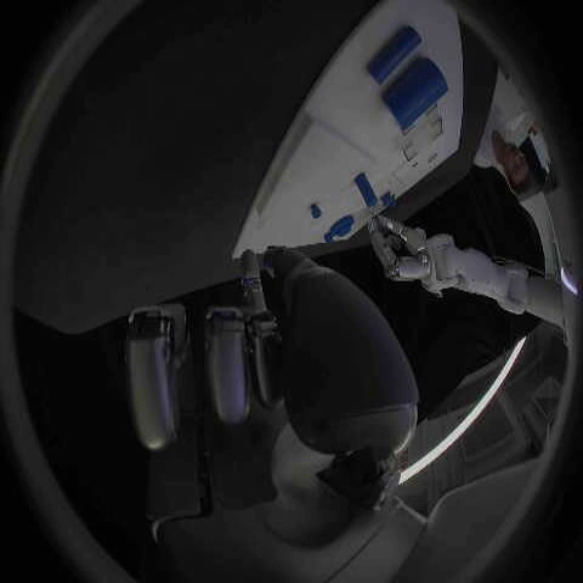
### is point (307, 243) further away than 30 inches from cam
no

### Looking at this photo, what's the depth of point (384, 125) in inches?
about 5.0 inches

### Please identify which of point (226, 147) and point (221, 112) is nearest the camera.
point (221, 112)

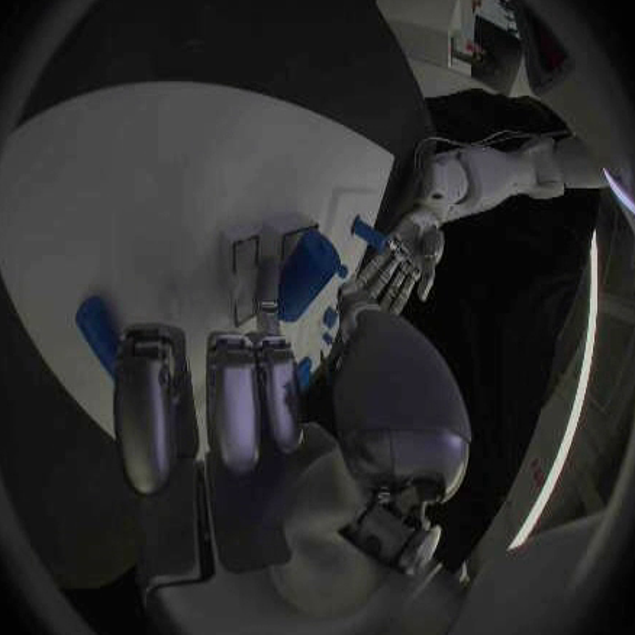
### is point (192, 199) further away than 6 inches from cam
no

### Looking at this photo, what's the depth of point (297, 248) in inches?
about 5.5 inches

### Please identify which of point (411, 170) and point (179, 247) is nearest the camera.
point (179, 247)

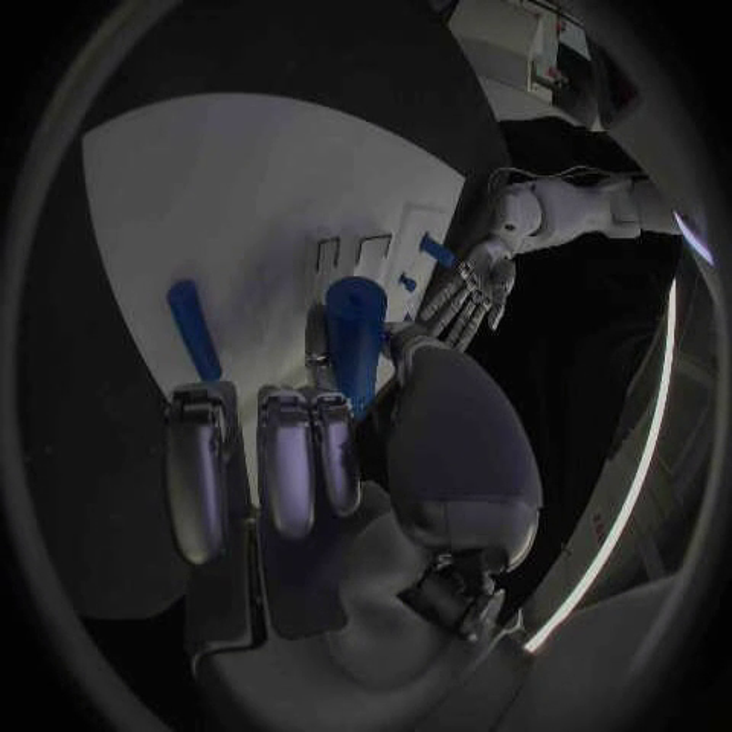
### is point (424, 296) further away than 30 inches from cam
no

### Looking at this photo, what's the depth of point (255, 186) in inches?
about 3.1 inches

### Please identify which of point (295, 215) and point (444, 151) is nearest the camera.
point (295, 215)

